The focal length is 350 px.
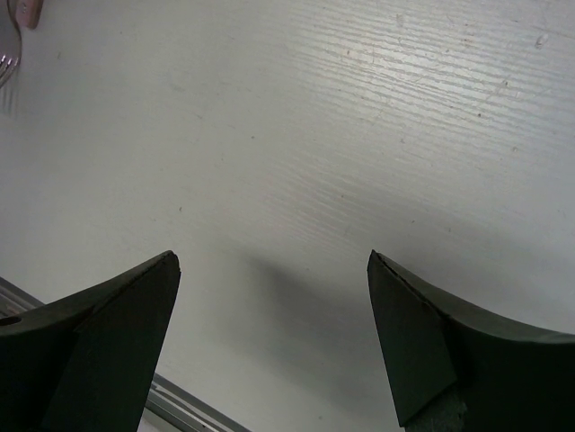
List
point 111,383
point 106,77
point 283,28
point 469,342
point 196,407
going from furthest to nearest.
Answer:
point 196,407 > point 106,77 > point 283,28 > point 111,383 > point 469,342

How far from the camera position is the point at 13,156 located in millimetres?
284

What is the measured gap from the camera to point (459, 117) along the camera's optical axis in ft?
0.57

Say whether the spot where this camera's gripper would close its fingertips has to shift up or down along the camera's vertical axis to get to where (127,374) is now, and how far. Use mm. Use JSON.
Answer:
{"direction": "down", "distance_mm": 28}

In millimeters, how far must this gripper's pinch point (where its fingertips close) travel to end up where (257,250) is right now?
77

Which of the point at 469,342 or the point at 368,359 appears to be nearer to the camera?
the point at 469,342

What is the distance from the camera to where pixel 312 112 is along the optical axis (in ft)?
0.65

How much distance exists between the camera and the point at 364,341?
212 millimetres

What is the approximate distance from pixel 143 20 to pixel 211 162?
102mm

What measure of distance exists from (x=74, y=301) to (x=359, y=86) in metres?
0.16

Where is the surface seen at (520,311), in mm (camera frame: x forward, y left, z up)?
(181, -121, -47)

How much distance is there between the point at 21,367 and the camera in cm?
6.1

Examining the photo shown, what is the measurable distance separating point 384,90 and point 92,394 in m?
0.18

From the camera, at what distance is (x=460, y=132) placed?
0.578 feet

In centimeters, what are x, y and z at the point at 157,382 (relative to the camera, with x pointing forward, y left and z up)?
(27.6, 10.3, -12.7)

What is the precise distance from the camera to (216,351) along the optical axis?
0.25m

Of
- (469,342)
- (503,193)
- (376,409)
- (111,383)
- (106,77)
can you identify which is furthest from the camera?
(106,77)

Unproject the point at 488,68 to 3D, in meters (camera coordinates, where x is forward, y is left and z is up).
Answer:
(0.168, -0.097, 0.073)

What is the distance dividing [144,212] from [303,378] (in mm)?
158

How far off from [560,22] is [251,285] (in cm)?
21.0

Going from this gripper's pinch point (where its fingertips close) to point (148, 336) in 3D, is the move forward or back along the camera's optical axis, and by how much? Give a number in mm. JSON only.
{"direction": "back", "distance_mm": 33}

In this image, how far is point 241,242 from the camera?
22.8 cm

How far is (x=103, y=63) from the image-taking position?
24.0cm

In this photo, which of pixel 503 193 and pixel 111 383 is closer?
pixel 111 383

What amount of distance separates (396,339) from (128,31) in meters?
0.24

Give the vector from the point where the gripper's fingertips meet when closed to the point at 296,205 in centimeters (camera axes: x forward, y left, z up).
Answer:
(6.2, -1.1, 2.6)

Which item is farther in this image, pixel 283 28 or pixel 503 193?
pixel 283 28
